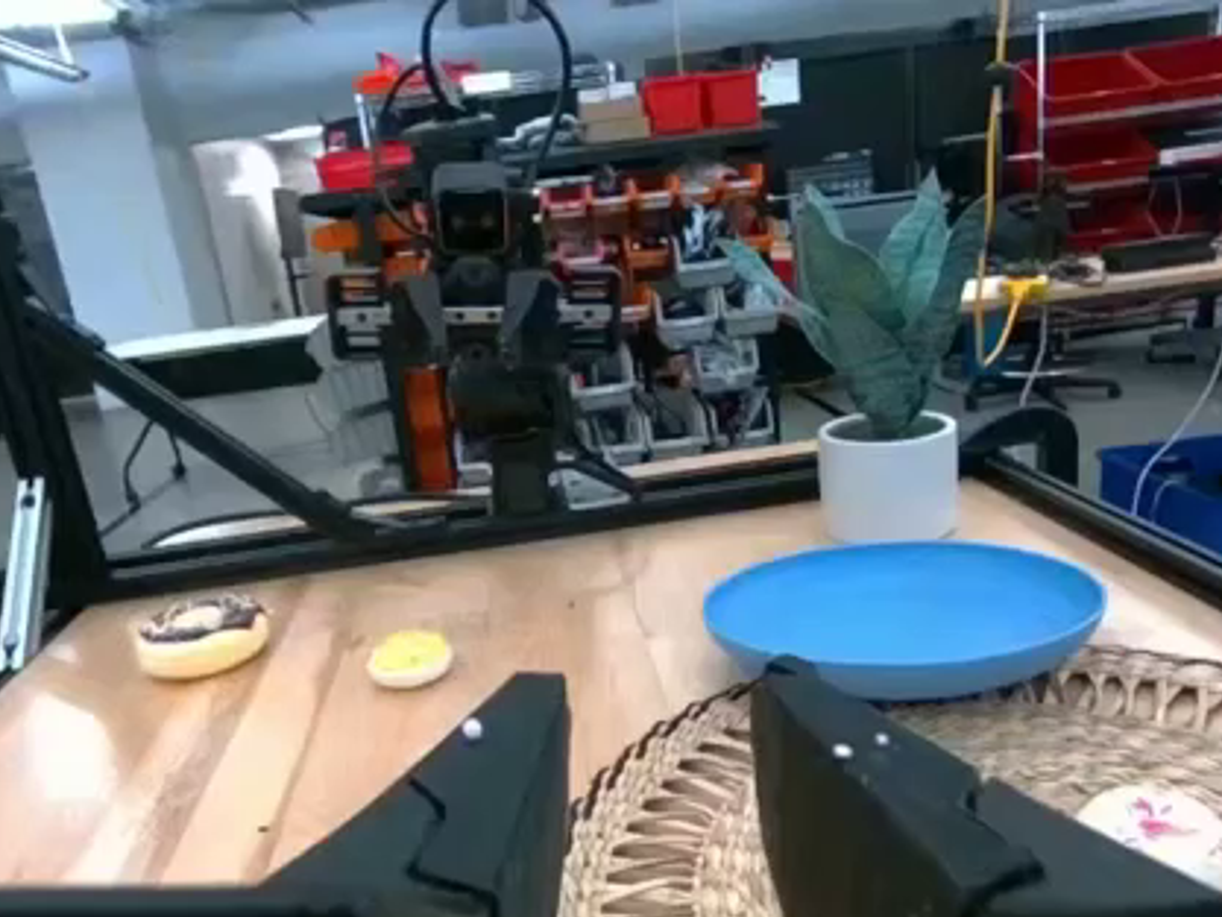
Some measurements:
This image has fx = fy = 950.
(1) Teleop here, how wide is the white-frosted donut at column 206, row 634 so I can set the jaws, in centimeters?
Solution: 8.2 cm.
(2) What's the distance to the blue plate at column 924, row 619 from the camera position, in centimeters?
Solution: 51.1 cm.
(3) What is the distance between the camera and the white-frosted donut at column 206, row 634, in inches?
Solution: 23.5 in.
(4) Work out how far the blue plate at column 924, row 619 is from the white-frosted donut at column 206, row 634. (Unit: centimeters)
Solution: 42.9 cm.
